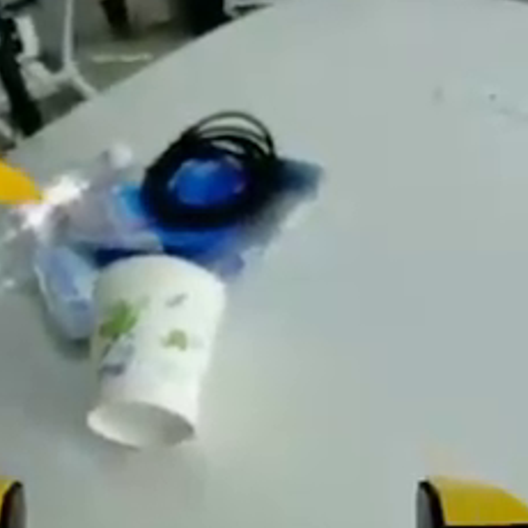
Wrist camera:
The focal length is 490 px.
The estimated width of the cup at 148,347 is 6.1 centimeters.
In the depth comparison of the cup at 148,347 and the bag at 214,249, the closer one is the cup.
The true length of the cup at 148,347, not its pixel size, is 9.8 centimeters.
